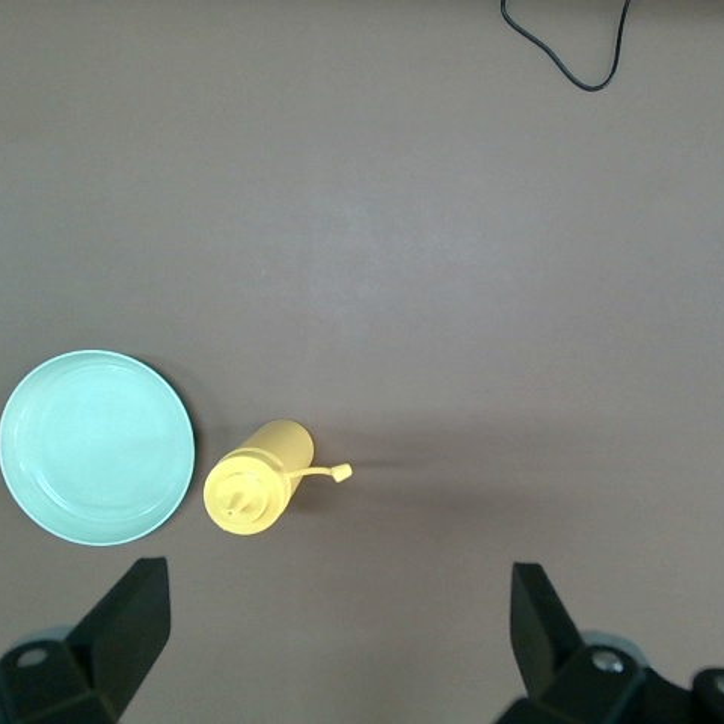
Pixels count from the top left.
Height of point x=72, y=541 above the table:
0.024 meters.
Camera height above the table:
0.591 meters.
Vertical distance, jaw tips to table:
0.432 meters.
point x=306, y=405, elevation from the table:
0.000 meters.
